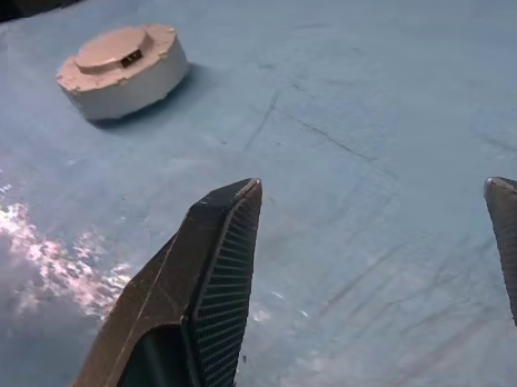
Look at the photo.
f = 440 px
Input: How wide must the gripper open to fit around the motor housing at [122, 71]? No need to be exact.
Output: 9 cm
